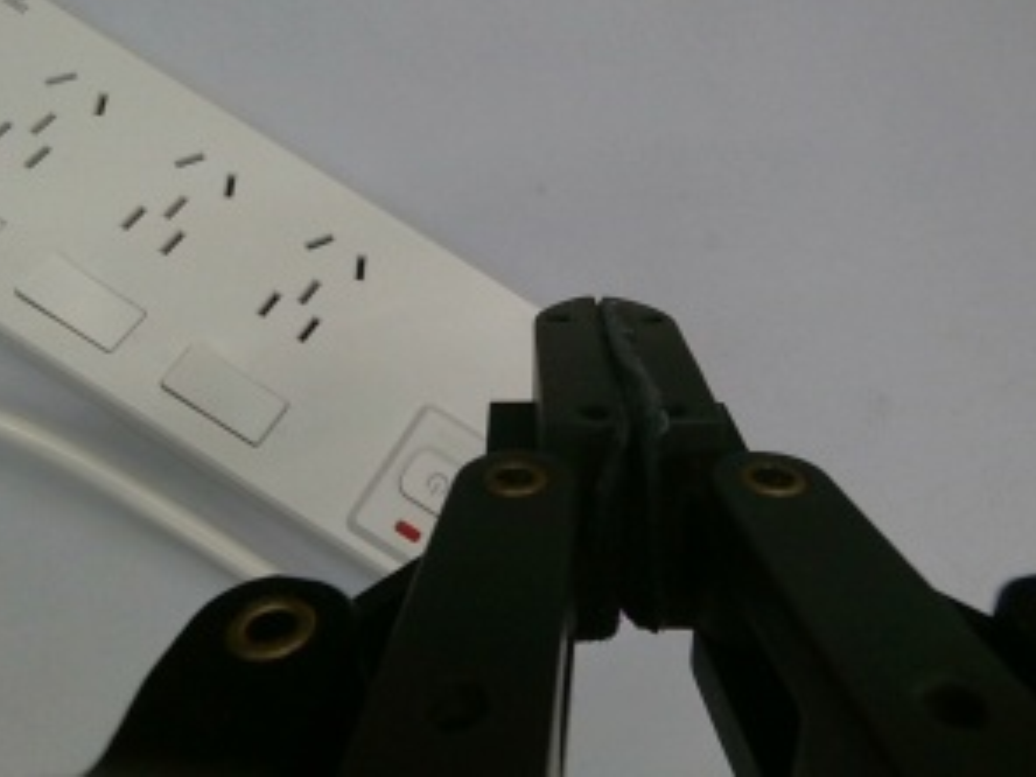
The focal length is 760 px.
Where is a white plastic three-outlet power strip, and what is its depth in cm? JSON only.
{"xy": [22, 166], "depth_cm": 20.2}
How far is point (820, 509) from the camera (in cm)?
7.1
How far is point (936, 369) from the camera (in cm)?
27.4
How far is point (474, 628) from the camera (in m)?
0.057
